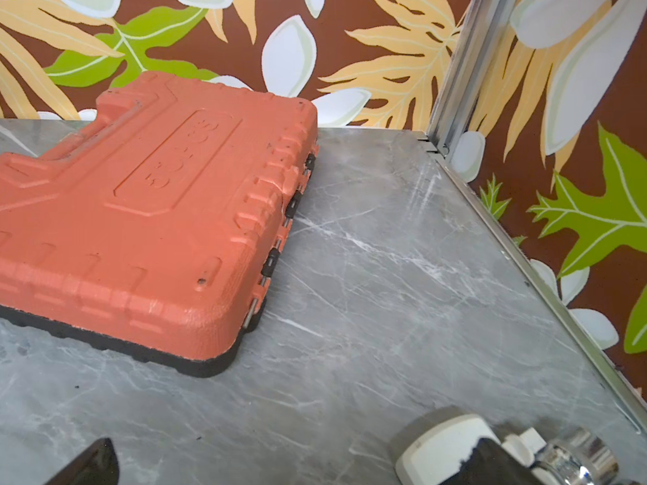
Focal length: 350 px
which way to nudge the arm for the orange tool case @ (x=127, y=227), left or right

Left

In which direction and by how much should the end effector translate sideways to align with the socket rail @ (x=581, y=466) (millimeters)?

Right: 136 mm

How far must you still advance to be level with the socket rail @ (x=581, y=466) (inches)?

1.8 in

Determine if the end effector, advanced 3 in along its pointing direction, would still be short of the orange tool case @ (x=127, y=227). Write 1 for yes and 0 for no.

1

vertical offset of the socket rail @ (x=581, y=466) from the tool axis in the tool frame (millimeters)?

Down: 69 mm

